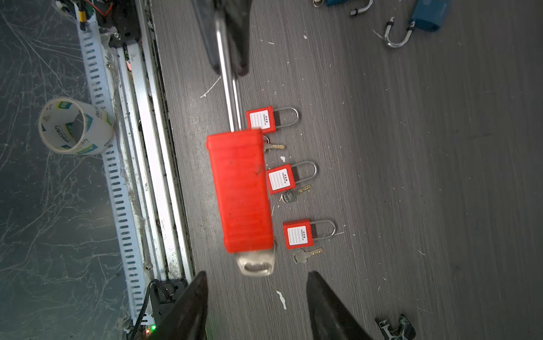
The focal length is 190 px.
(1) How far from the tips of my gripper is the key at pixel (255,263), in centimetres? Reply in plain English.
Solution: The key at pixel (255,263) lies roughly 1.9 cm from the fingertips.
